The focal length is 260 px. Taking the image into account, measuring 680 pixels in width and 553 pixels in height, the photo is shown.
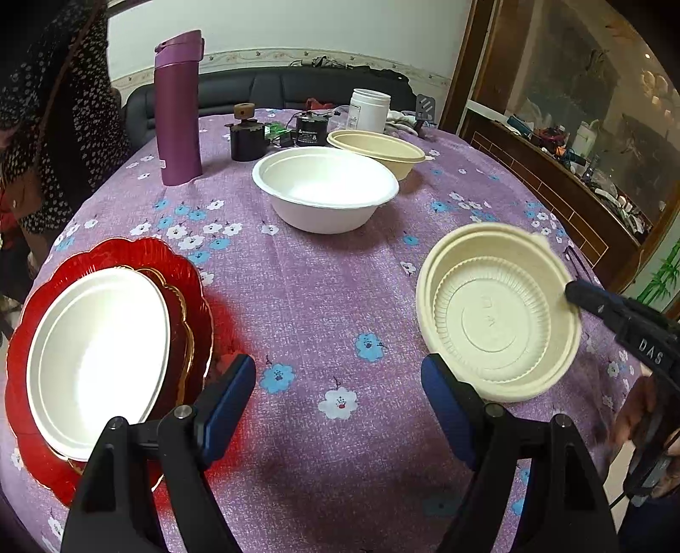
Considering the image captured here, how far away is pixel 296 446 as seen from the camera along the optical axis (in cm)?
13.5

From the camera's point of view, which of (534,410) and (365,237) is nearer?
(534,410)

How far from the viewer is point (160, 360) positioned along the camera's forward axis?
4.21 inches

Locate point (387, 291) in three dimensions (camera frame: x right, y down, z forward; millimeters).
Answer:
(44, 4, 230)

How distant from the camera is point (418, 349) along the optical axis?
7.71 inches

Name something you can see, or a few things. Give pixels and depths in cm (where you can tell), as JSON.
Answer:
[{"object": "red scalloped plate", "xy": [187, 272], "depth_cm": 15.6}, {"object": "cream plastic plate", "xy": [494, 313], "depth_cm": 18.1}, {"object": "tall purple flask", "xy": [176, 106], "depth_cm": 22.3}, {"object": "wooden cabinet", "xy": [552, 186], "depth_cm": 75.6}, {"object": "white plate", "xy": [97, 357]}, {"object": "white bowl", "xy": [325, 186], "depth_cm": 30.8}]

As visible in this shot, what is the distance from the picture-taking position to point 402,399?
0.545 ft

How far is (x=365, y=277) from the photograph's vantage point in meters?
0.24

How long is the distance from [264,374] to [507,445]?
15.0 centimetres

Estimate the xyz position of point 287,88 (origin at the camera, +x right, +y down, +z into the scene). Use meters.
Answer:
(-0.288, -1.098, 1.127)

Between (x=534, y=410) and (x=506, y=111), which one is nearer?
(x=534, y=410)

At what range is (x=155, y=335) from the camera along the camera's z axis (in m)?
0.12

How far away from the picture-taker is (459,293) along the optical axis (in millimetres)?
189

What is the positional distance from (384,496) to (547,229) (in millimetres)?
498

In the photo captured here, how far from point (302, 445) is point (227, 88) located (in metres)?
1.61

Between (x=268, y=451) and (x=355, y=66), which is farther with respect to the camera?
(x=355, y=66)

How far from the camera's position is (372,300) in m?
0.22

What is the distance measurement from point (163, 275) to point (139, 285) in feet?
0.11
